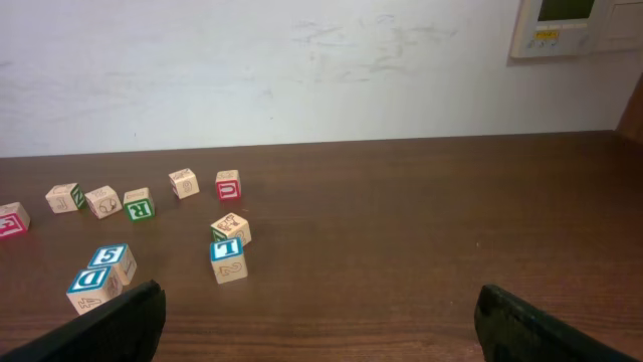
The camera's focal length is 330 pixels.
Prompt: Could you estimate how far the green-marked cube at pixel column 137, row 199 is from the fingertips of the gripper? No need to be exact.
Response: About 16 inches.

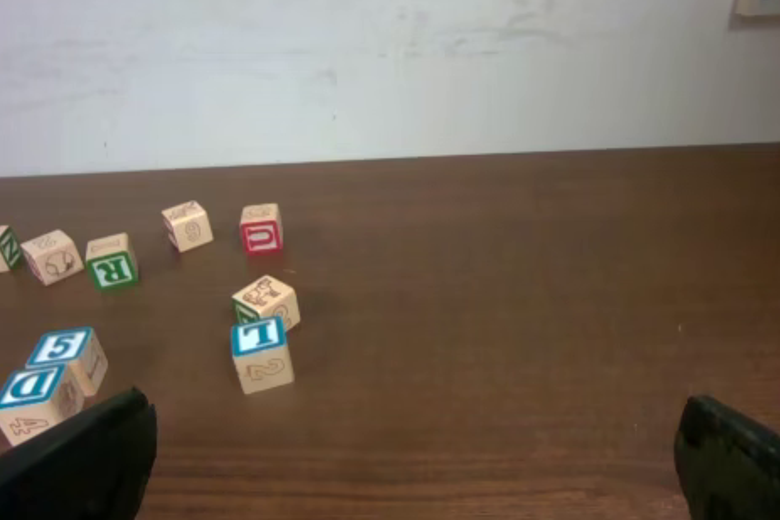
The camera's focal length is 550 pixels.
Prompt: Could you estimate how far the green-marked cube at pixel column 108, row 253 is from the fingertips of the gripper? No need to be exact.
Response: About 16 inches.

